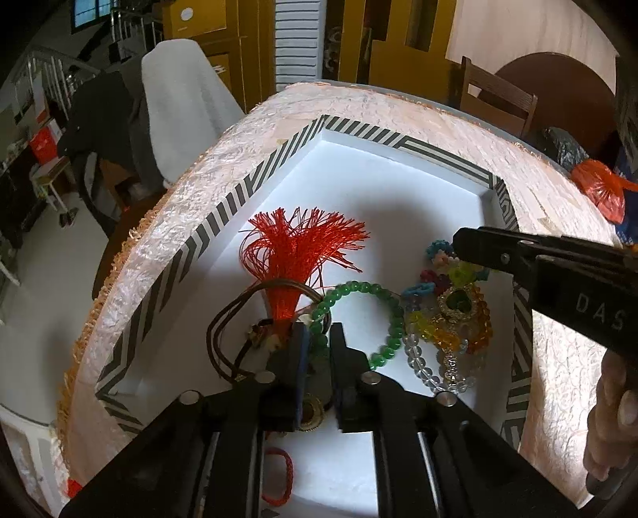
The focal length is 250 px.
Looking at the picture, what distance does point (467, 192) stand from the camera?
23.9cm

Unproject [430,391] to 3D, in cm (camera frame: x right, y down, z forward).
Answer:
(6.8, 7.6, 12.6)

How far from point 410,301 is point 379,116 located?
0.342 m

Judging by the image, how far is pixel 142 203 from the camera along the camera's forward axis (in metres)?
0.700

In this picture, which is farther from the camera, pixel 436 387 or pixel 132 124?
pixel 132 124

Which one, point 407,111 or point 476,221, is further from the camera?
point 407,111

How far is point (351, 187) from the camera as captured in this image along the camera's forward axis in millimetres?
223

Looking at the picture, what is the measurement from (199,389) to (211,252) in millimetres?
92

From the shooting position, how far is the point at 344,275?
16.8 centimetres

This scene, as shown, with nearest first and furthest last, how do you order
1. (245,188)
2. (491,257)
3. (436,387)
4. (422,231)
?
(491,257)
(436,387)
(245,188)
(422,231)

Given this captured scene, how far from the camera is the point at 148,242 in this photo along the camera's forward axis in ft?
0.582

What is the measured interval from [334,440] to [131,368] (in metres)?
0.125

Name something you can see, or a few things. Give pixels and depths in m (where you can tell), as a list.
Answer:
- glossy green bead bracelet [389,319]
- matt white foam-like tray [383,187]: 0.226 m
- red thread tassel [295,247]

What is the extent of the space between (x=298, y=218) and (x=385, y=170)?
0.120m

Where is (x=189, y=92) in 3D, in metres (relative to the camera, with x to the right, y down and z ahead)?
(-0.374, -0.504, 0.495)

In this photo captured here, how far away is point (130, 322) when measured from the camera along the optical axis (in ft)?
0.335

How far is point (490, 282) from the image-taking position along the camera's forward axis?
0.561ft

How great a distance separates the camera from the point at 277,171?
8.14 inches
